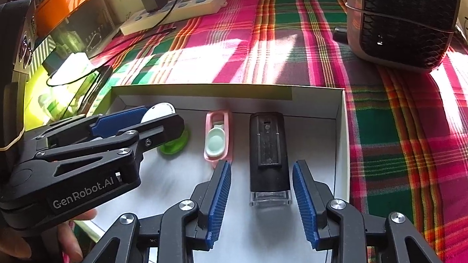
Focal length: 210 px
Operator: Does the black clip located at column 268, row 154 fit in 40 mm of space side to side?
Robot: yes
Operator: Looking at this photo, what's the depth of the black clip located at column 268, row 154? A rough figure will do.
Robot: 128 mm
